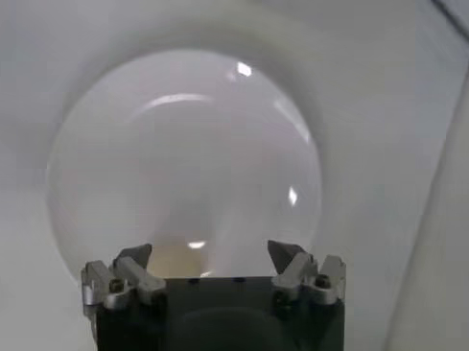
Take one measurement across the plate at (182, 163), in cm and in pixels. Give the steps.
Actual size ≈ 31.1 cm
Edge pixels: (48, 163), (318, 163)
Size in the image = 318 - 48 = 270 px
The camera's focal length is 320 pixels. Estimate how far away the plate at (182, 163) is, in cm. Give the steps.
Distance = focal length · actual size / size in the image = 320 · 31.1 / 270 = 36.9 cm
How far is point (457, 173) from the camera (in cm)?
41.1
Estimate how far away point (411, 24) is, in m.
0.42
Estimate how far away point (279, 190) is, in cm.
40.1
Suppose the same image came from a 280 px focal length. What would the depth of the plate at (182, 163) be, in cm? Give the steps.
Distance = focal length · actual size / size in the image = 280 · 31.1 / 270 = 32.3 cm
